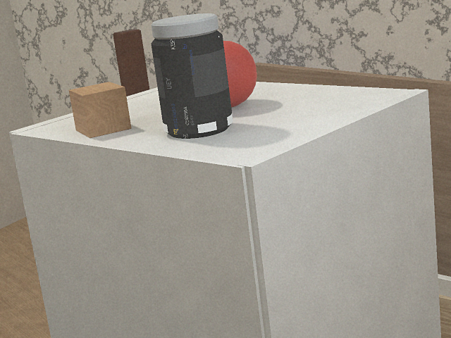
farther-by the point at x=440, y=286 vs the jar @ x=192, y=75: 45.0 cm
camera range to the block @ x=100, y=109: 85.0 cm
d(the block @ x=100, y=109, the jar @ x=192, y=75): 12.7 cm
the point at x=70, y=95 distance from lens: 87.8 cm
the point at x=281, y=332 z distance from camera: 73.4 cm
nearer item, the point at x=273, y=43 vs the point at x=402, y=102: the point at x=402, y=102
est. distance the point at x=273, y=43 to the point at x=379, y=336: 328.0 cm
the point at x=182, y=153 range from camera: 74.8 cm
